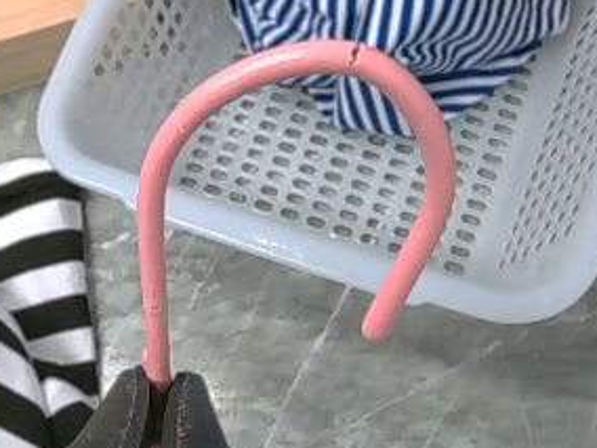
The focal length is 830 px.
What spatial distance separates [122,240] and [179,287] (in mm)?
46

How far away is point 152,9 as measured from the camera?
449mm

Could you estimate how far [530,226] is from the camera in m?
0.425

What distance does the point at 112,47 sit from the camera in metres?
0.424

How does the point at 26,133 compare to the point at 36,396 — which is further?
the point at 26,133

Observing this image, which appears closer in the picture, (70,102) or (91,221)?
(70,102)

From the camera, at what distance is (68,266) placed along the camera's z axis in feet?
1.508

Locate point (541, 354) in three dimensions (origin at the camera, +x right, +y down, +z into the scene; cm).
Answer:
(12.5, 6.9, 44.7)

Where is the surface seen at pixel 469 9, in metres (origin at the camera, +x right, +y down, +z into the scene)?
(0.082, -0.104, 0.426)

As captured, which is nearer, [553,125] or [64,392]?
[64,392]

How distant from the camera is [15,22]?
47.9 cm

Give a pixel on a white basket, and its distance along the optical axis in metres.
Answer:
(595,190), 0.368 metres

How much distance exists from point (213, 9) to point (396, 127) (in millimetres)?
135

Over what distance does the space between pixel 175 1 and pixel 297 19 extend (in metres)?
0.069

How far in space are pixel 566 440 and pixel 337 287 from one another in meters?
0.141

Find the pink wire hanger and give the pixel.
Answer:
(280, 68)

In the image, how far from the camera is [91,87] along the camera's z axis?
16.32 inches

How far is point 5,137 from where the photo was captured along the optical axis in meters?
0.513

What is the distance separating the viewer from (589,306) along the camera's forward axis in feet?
1.490
